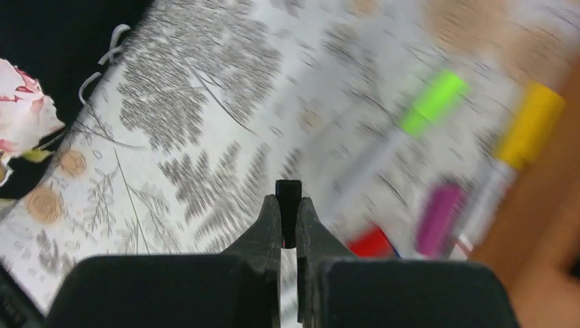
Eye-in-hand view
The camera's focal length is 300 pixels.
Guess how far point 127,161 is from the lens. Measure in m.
About 0.189 meters.
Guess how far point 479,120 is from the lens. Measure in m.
About 0.155 meters.
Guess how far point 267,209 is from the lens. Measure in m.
About 0.122 meters.
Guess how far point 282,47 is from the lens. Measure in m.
About 0.165 meters.
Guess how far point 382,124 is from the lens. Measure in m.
About 0.163 meters.
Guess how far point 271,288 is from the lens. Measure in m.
About 0.050 meters.
